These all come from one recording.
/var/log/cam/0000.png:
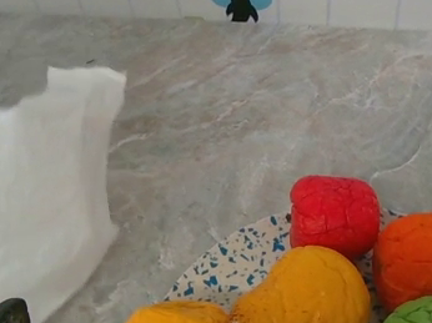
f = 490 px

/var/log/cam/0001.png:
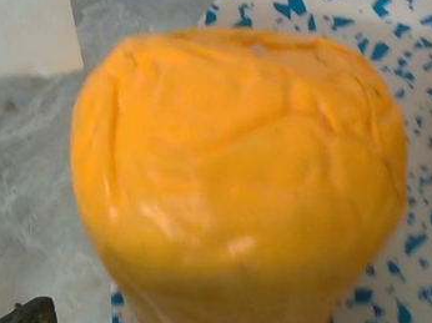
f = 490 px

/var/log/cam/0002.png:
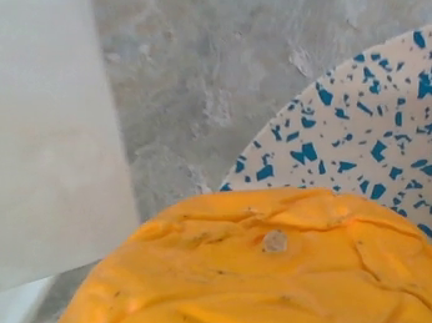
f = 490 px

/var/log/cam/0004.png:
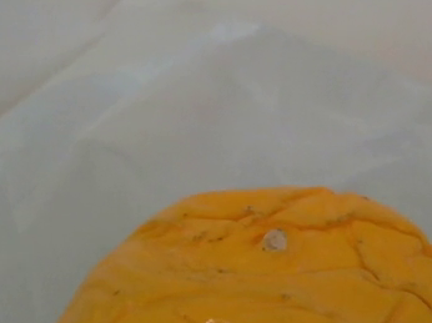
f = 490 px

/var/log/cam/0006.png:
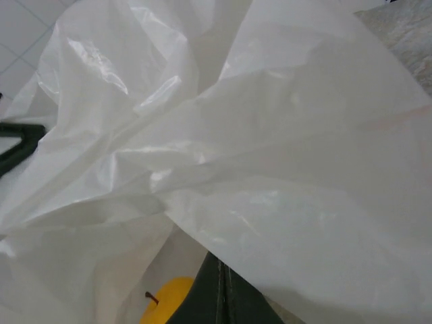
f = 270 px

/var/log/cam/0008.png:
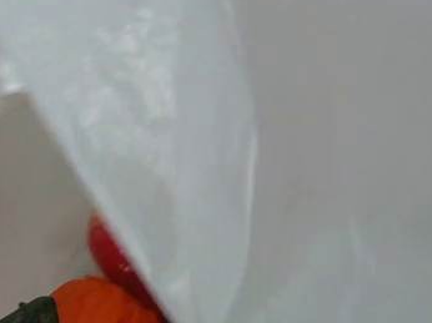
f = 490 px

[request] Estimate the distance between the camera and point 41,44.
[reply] approximately 10.3in
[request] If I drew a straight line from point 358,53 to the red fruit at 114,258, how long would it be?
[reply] approximately 6.3in
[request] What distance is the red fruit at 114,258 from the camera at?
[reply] approximately 9.6in
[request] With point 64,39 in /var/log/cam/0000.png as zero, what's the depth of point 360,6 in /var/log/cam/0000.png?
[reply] approximately -3.7in
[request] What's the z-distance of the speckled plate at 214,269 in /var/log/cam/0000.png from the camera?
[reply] approximately 13.7in
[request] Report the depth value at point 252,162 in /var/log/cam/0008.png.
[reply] approximately 9.1in
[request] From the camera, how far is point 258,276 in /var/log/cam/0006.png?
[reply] approximately 4.6in
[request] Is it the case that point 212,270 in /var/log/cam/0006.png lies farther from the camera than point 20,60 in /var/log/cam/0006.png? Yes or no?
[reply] no
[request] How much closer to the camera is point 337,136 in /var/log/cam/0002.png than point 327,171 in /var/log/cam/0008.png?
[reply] 1.9in
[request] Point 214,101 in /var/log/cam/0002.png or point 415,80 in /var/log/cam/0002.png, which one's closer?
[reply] point 415,80 in /var/log/cam/0002.png
